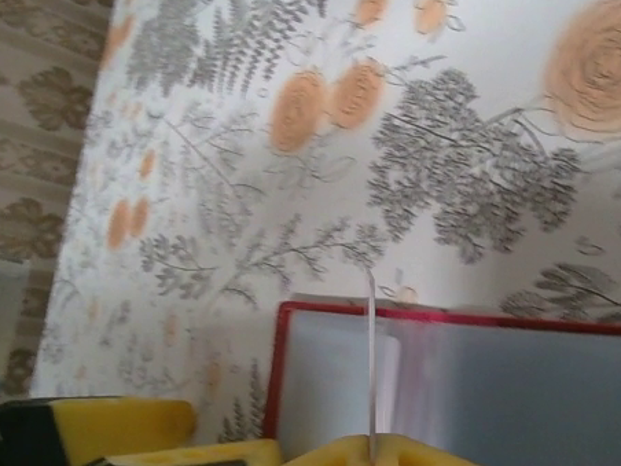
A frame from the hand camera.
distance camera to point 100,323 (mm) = 398
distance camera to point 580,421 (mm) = 120
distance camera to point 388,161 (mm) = 195
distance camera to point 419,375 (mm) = 158
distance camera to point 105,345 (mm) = 384
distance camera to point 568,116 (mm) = 142
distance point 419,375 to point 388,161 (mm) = 79
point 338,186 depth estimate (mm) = 215
